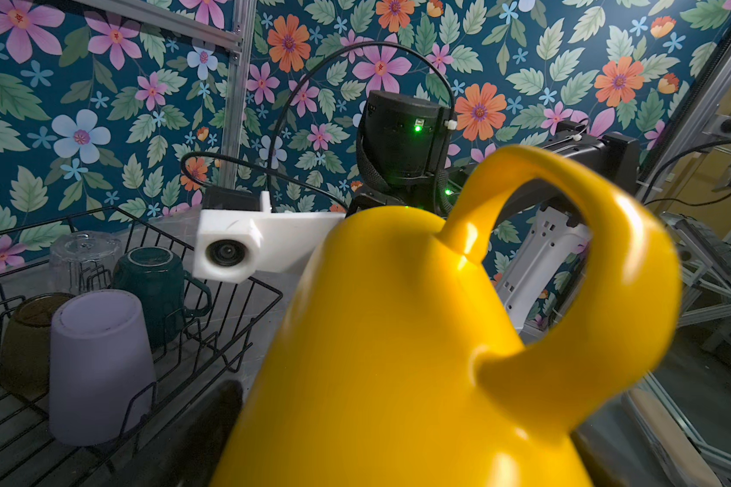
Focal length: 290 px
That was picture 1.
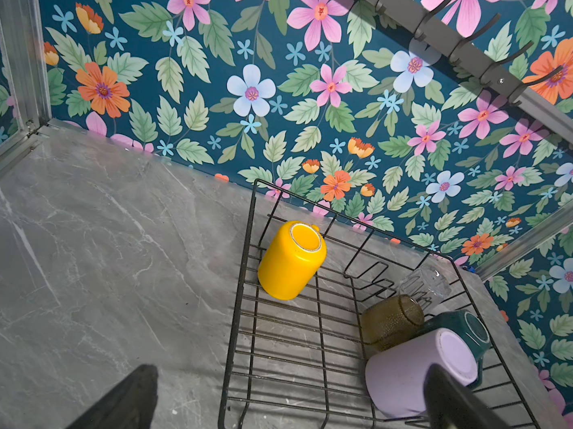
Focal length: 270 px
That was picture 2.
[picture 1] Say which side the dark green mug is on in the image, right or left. left
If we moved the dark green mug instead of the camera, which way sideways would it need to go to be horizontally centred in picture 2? left
